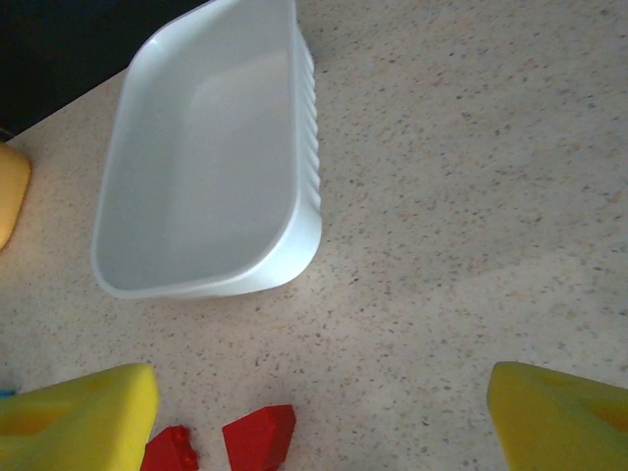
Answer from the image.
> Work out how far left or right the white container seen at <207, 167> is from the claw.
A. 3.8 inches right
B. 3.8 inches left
B
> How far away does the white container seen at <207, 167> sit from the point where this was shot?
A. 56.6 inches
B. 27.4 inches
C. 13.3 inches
C
